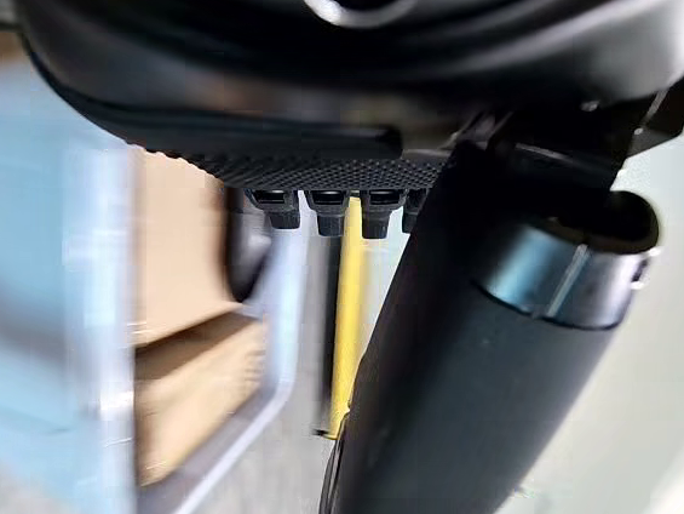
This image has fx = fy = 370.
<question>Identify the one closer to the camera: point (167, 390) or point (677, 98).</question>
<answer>point (677, 98)</answer>
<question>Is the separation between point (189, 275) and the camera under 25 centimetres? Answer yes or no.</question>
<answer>no</answer>
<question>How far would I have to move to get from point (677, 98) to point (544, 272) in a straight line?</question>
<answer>~3.5 centimetres</answer>
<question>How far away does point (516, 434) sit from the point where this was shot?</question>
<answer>~6.0 centimetres</answer>
